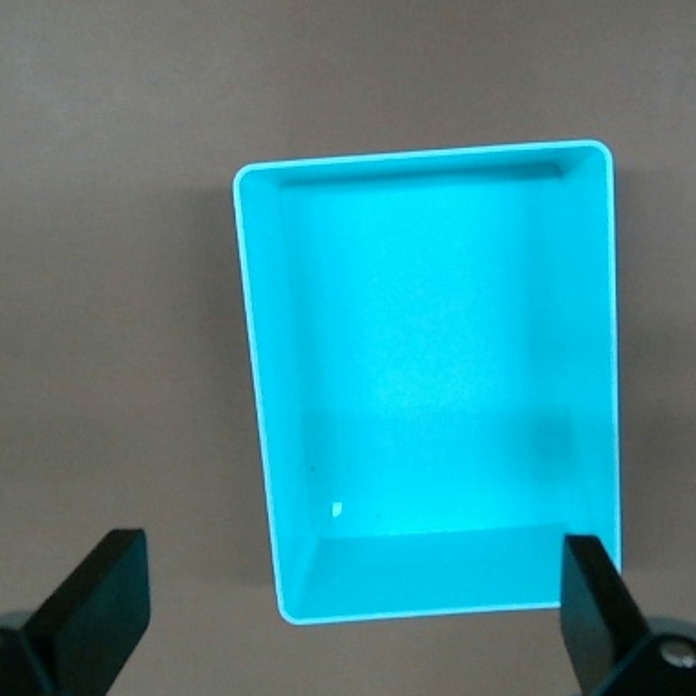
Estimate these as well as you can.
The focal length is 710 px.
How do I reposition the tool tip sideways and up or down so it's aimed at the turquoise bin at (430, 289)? 3.2 cm right and 1.5 cm up.
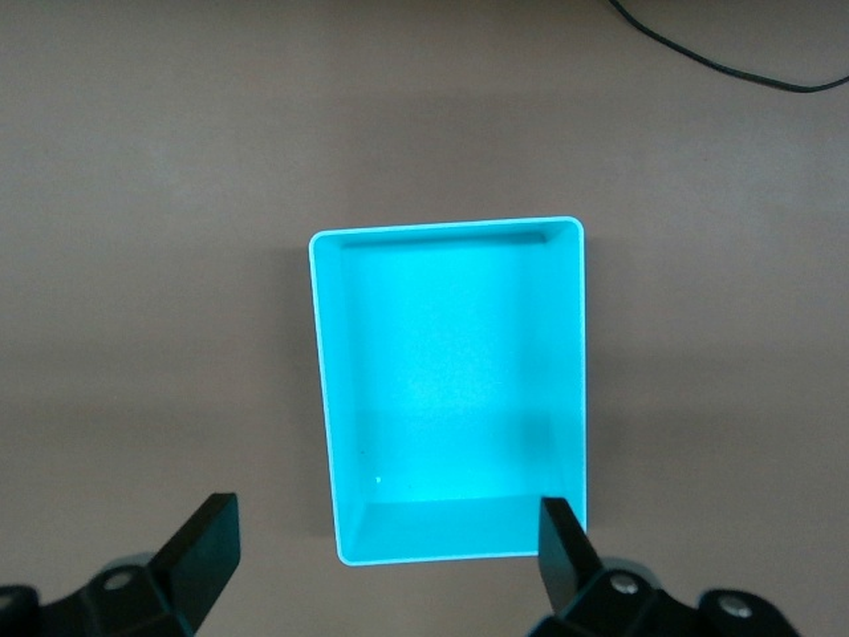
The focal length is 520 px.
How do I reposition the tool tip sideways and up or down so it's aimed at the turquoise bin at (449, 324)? 3.8 cm right and 0.9 cm up.
